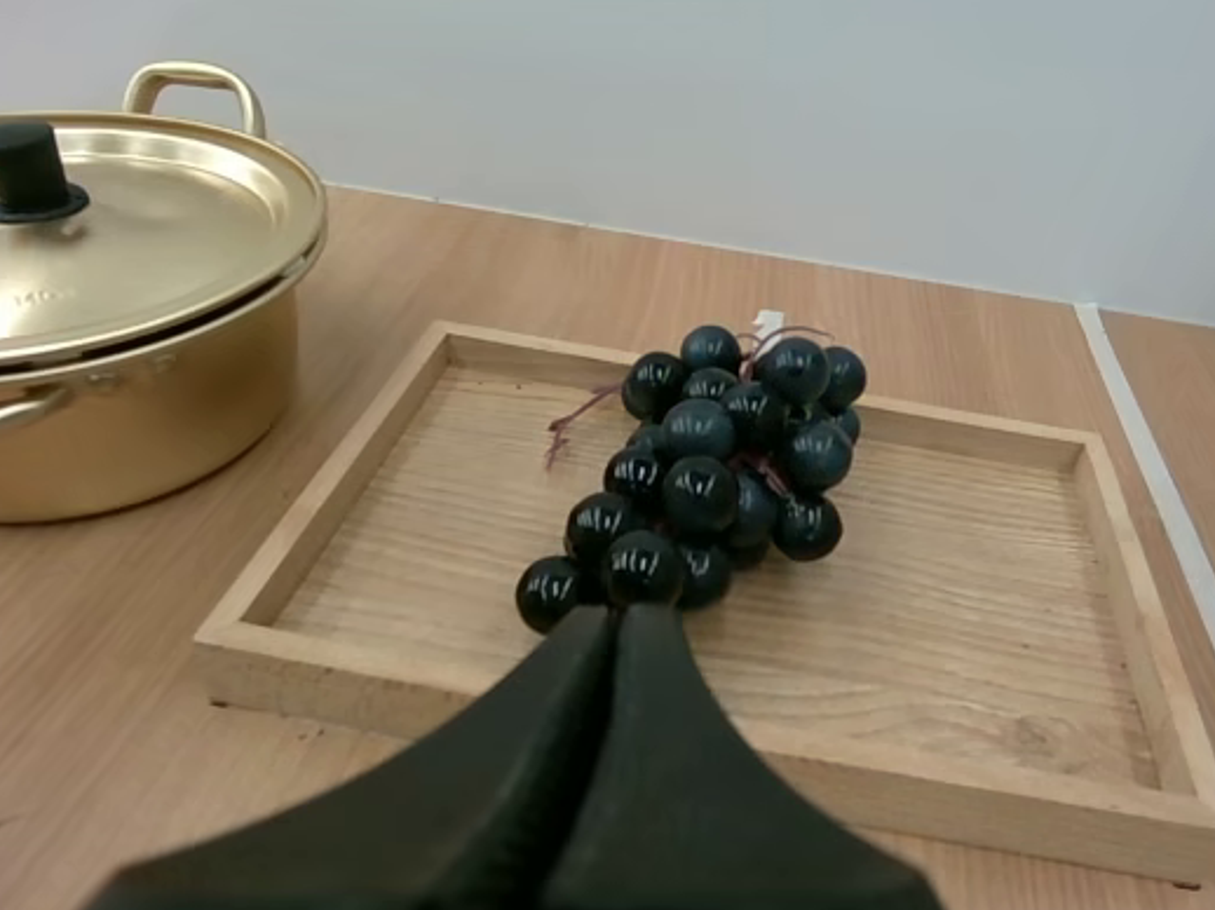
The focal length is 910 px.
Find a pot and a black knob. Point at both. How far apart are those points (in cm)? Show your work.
Pot: at (144, 245), depth ≈ 27.7 cm
Black knob: at (12, 155), depth ≈ 26.4 cm
Offset across the image ≈ 3.9 cm
Depth offset = 27.7 − 26.4 = 1.3 cm
Distance = √(offset across the image² + depth offset²) = √(3.9² + 1.3²) = 4.1 cm
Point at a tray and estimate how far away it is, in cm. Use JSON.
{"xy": [967, 678], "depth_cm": 26.4}
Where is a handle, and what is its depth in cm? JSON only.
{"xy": [174, 73], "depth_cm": 35.5}
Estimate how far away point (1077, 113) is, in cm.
42.5
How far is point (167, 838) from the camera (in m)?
0.208
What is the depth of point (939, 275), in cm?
48.1
